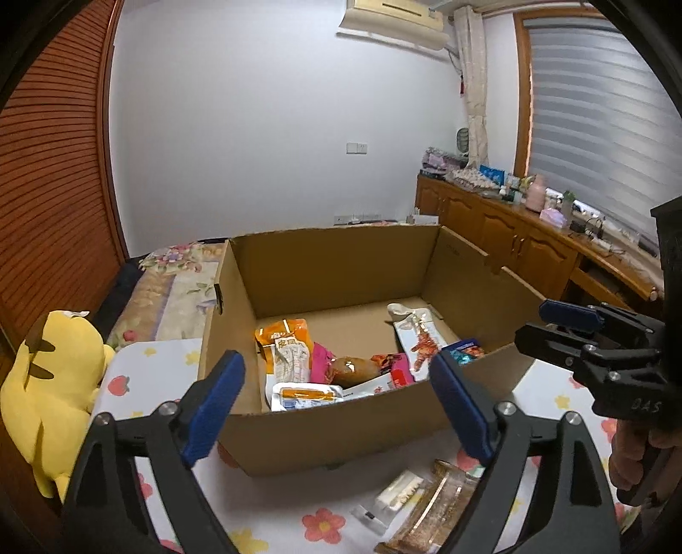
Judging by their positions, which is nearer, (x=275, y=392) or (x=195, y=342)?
(x=275, y=392)

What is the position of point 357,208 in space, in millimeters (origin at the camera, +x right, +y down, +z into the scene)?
(156, -632, 2159)

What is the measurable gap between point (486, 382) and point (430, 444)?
0.283 ft

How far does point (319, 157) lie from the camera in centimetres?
183.5

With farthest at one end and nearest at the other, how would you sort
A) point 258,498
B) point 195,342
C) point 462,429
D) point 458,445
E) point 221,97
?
point 221,97 → point 195,342 → point 458,445 → point 258,498 → point 462,429

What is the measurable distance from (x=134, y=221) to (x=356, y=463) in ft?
7.420

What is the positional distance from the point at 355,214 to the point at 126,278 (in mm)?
1795

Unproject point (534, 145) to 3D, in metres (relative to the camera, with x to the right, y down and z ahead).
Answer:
(1.433, -1.008, 1.314)

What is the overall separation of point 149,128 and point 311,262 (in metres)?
1.965

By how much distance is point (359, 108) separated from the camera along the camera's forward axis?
1.699m

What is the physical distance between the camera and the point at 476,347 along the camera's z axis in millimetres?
294

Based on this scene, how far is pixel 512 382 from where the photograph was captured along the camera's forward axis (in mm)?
222

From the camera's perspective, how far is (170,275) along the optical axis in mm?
896

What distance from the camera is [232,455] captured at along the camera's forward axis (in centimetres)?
13.7

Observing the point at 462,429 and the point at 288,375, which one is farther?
the point at 288,375

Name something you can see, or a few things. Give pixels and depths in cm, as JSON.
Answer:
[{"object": "shared cardboard box", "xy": [341, 431], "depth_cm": 14.4}]

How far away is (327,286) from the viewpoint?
0.365m

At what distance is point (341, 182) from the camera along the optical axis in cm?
199.7
